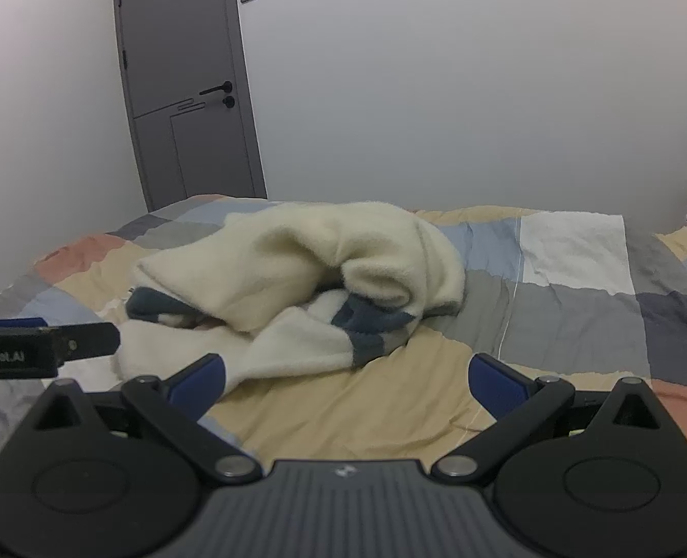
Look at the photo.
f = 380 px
camera depth of the grey door at (187,83) (cm) = 155.6
viewer distance to the point at (608,416) (cm) = 6.5
distance from camera to the point at (652,320) (cm) = 36.4
